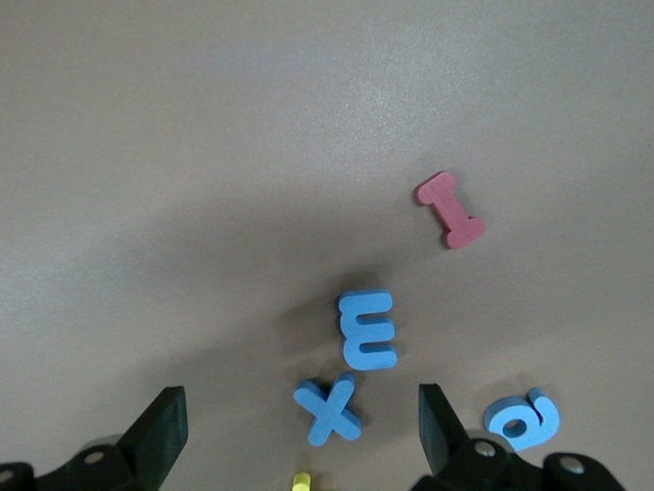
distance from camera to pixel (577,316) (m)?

0.181 m

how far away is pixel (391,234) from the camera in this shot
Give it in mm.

177 mm

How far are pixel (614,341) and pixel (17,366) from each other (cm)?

28.8 cm

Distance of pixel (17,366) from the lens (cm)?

19.3 cm

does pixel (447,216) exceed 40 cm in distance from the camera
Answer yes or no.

no

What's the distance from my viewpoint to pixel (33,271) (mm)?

184 mm

